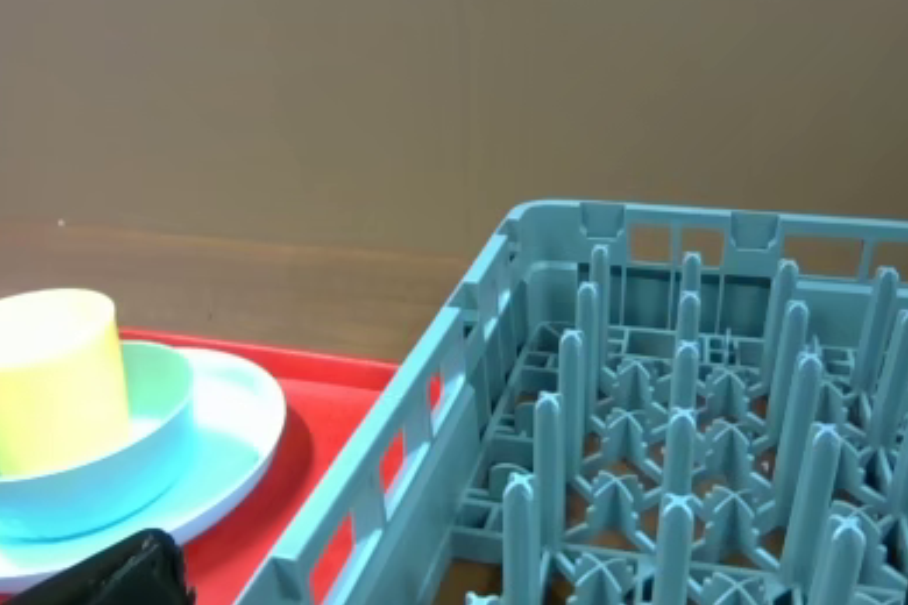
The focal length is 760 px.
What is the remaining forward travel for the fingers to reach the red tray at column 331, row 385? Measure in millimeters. 330
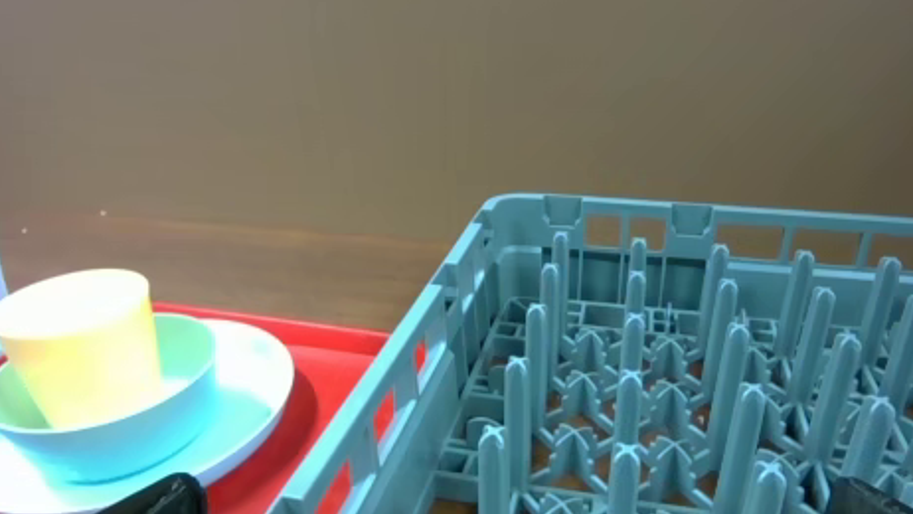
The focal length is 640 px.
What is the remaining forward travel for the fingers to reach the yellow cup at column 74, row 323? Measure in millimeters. 213
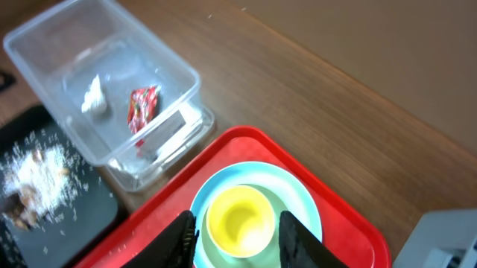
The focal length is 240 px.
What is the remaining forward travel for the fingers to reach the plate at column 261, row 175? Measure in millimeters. 242
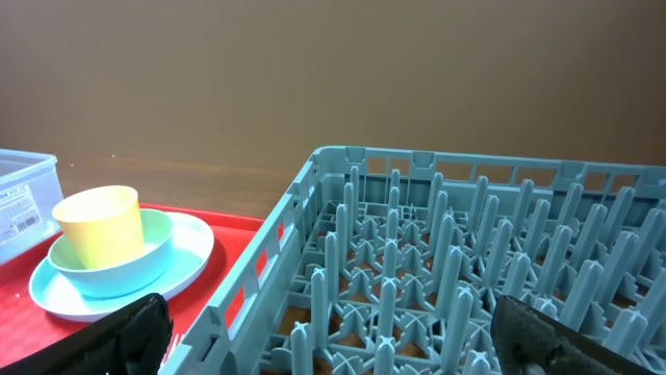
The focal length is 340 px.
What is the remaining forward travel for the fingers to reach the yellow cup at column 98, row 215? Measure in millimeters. 219
